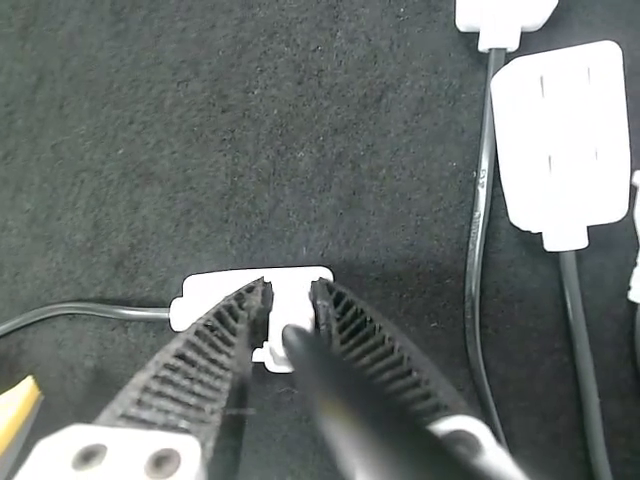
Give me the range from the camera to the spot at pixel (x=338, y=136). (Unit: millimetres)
156
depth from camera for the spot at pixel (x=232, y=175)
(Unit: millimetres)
166
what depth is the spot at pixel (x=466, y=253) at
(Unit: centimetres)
14.7
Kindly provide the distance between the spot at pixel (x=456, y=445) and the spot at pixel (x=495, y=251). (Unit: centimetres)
8.1
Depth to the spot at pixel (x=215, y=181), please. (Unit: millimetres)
167
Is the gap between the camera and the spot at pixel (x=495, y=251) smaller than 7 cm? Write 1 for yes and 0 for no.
0
